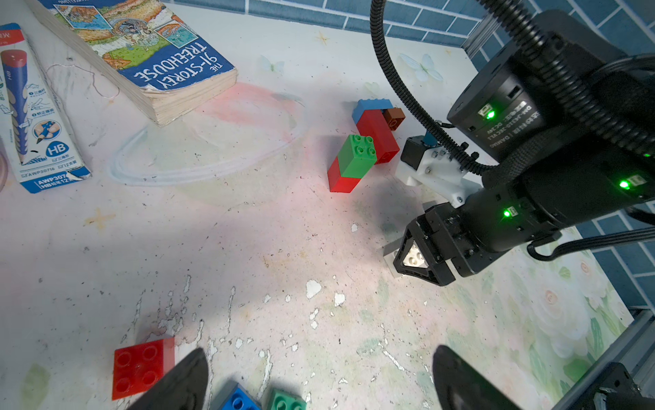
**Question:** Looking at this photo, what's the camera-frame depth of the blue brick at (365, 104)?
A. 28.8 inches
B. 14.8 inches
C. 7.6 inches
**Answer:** B

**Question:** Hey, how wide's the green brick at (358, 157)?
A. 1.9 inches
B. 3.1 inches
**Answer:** A

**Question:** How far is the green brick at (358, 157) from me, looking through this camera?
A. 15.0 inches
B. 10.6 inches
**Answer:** B

